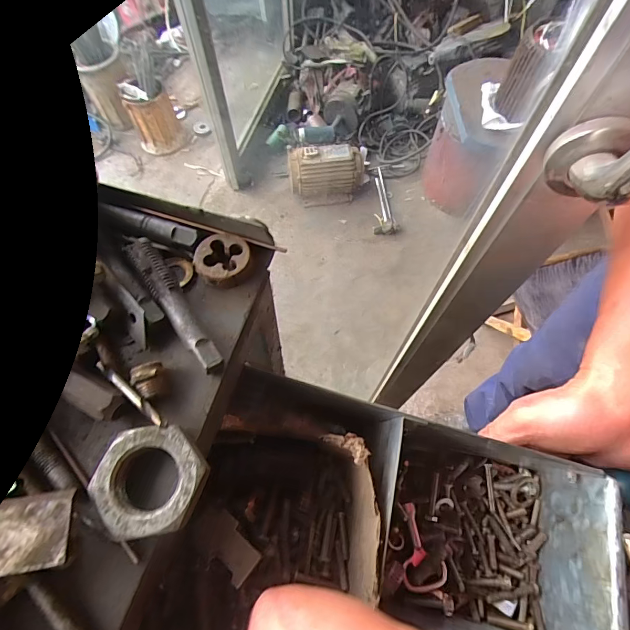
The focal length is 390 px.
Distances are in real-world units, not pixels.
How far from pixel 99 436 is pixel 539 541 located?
30.2 centimetres

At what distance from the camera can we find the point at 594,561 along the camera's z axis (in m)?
0.239

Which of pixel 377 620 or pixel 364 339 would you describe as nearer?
pixel 377 620

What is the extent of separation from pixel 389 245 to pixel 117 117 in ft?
3.980

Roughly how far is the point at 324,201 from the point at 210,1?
119.4 cm

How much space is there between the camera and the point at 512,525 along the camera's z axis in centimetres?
29.5

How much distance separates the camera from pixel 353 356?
120.9cm

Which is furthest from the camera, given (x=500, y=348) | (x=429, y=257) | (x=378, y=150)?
(x=378, y=150)

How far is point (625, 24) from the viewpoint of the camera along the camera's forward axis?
173 millimetres

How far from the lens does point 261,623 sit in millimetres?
149

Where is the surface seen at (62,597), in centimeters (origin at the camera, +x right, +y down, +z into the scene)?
(-9.3, 10.5, 14.3)

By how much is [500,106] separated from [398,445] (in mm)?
1164

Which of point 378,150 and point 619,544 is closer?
point 619,544

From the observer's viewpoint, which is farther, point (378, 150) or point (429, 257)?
point (378, 150)

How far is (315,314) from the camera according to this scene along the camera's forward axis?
1.265 metres

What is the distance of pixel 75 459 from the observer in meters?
0.167

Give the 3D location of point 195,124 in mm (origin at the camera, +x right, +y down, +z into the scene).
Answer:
(-507, -807, 1628)

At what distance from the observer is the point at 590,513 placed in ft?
0.823

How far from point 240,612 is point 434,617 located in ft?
0.419

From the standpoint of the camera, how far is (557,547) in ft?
0.881

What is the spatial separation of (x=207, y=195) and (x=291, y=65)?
0.691m

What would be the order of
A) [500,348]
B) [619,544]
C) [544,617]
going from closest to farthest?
[619,544] < [544,617] < [500,348]

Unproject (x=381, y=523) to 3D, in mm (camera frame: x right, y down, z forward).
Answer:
(36, 113, 208)
